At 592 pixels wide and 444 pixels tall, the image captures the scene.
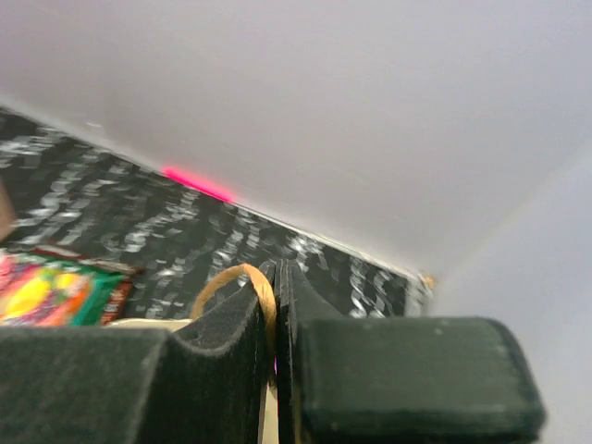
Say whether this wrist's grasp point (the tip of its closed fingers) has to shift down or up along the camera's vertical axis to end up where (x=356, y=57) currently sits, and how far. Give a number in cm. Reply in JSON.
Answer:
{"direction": "up", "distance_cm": 27.5}

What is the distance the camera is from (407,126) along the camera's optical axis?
605 mm

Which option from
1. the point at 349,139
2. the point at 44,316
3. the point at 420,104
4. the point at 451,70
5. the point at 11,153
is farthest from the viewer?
the point at 11,153

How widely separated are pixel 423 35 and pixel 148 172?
0.585 meters

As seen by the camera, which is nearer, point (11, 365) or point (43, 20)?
point (11, 365)

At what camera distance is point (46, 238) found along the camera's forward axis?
613 mm

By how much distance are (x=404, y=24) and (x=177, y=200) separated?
522mm

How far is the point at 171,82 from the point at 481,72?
52.4cm

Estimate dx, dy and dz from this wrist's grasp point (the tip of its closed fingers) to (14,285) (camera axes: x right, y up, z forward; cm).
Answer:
(-31.3, -5.1, 25.9)

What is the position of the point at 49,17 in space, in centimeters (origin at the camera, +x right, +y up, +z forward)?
(-45.0, 37.9, 65.6)

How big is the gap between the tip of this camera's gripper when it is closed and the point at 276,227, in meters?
0.635

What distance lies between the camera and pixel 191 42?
613 millimetres

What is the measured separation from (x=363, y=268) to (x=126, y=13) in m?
0.648

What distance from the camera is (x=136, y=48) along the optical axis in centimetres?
64.9

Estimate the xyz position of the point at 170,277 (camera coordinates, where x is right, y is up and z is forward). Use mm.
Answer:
(-221, -90, 635)

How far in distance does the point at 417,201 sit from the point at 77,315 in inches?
22.72

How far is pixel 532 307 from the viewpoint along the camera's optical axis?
0.514 metres

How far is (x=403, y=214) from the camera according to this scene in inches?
28.26

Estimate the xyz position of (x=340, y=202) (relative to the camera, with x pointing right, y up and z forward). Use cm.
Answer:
(9.0, 4.7, 74.1)

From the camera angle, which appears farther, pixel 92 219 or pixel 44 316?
pixel 92 219

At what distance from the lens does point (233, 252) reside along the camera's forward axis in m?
0.708

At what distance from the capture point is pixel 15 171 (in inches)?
26.77

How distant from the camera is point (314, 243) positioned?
0.784m

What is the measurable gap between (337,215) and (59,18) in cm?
63.5

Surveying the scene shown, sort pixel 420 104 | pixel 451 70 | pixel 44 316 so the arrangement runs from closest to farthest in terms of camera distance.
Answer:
pixel 44 316, pixel 451 70, pixel 420 104

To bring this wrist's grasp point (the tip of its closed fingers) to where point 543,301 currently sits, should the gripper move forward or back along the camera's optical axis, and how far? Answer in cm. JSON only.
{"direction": "forward", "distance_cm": 35.0}

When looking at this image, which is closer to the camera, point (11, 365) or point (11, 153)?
point (11, 365)
